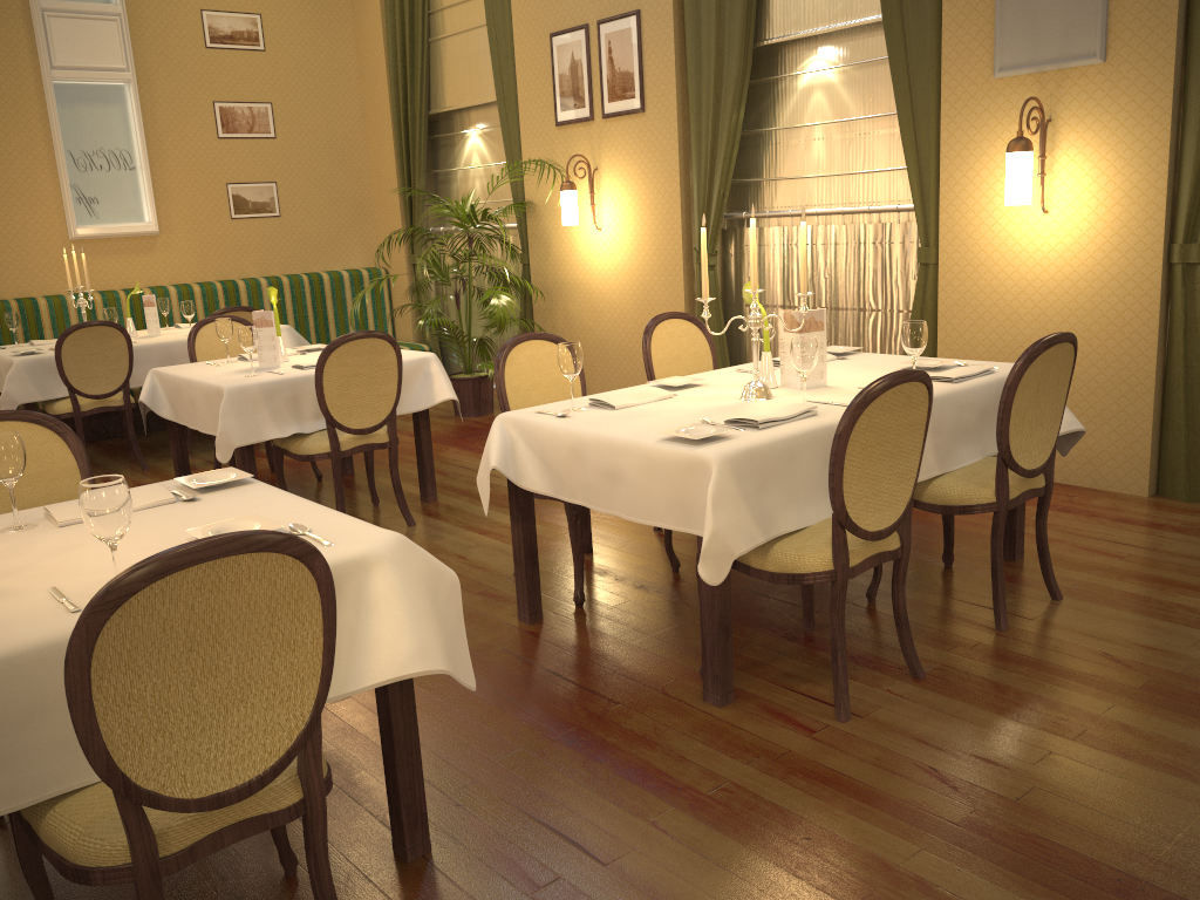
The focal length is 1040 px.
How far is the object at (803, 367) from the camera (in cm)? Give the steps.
Opposite edges: (804, 334), (804, 402)
True size: about 21.6 cm
Size in the image = 402 - 334 = 68 px
Distance from the camera = focal length * true size / size in the image = 1040 * 21.6 / 68 = 330.4 cm
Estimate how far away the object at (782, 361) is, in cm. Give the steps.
Opposite edges: (773, 360), (836, 359)
True size: about 25.7 cm
Size in the image = sqrt((836 - 773)^2 + (360 - 359)^2) = 63 px
Distance from the camera = focal length * true size / size in the image = 1040 * 25.7 / 63 = 424.3 cm
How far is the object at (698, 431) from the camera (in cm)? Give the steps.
Opposite edges: (665, 437), (741, 430)
True size: about 21.9 cm
Size in the image = sqrt((741 - 665)^2 + (437 - 430)^2) = 76 px
Distance from the camera = focal length * true size / size in the image = 1040 * 21.9 / 76 = 299.7 cm
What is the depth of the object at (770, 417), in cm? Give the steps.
Opposite edges: (724, 420), (816, 411)
True size: about 28.2 cm
Size in the image = sqrt((816 - 724)^2 + (420 - 411)^2) = 92 px
Distance from the camera = focal length * true size / size in the image = 1040 * 28.2 / 92 = 318.8 cm
